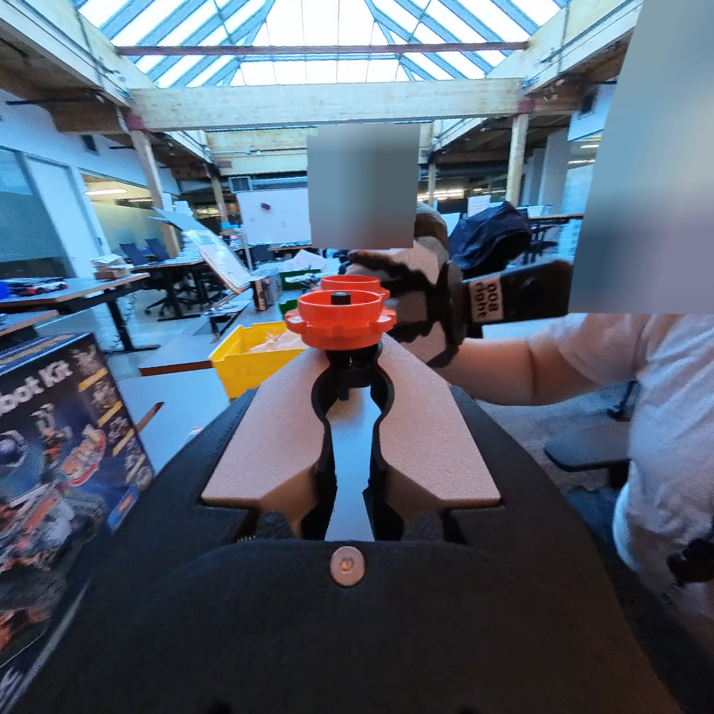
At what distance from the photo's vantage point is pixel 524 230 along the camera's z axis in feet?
3.625

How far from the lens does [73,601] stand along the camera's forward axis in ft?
0.937

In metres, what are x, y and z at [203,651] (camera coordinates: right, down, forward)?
(-0.021, 0.041, 0.041)

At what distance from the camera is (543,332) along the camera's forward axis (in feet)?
1.415

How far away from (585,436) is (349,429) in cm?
46.3

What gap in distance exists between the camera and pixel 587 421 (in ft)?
5.071

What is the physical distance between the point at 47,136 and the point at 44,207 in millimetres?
1244

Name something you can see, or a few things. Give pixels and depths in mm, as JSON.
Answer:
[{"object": "blue kit box", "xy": [66, 463], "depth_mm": 291}, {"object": "yellow bin", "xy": [251, 359], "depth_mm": 581}]

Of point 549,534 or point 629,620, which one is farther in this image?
point 629,620

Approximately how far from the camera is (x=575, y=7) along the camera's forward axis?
4.594 meters

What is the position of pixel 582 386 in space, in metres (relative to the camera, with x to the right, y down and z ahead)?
(0.302, 0.039, 0.402)

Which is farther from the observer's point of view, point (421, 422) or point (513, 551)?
point (421, 422)

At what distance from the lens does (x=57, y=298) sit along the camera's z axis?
6.037 feet

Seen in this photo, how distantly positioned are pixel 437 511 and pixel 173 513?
0.055 meters

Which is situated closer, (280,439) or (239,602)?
(239,602)

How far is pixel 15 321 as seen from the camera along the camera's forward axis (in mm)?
1595

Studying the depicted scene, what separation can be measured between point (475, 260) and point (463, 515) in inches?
53.80

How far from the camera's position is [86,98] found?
457.8cm
